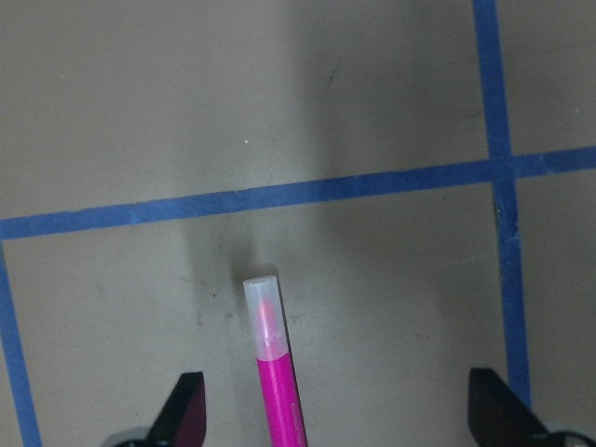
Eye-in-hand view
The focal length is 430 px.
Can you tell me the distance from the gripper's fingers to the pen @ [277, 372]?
about 0.04 m

